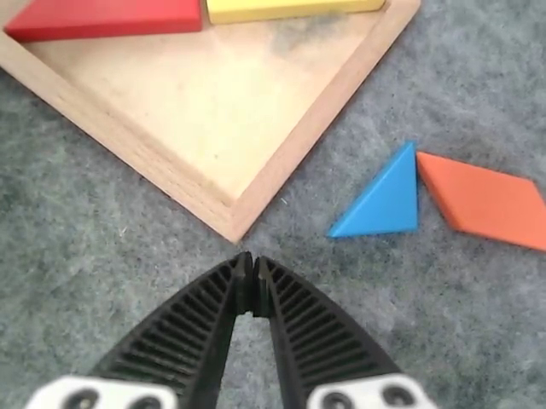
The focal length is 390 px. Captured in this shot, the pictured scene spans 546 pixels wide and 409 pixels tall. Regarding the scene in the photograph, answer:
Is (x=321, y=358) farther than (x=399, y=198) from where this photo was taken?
No

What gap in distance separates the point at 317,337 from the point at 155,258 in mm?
81

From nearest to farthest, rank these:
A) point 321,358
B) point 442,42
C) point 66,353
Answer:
point 321,358
point 66,353
point 442,42

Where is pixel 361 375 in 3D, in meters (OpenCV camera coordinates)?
(0.018, 0.035, 0.078)

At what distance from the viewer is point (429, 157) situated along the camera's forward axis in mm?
150

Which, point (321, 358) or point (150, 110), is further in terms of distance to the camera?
point (150, 110)

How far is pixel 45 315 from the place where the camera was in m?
0.143

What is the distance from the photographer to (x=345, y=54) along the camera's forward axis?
156 mm

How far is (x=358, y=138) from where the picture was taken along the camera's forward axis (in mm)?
157

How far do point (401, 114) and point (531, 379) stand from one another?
0.390 ft

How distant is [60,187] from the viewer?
0.147 m

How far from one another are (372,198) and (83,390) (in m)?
0.113

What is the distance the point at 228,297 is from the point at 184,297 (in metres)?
0.011

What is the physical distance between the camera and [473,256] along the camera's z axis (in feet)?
0.515

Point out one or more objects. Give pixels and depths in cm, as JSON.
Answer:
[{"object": "orange parallelogram", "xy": [482, 200], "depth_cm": 15.0}, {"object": "light blue triangle", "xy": [385, 200], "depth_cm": 14.8}]

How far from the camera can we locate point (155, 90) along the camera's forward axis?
0.149 meters

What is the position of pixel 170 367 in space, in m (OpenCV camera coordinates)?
(-0.020, 0.034, 0.079)

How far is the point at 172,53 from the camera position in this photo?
0.151 metres
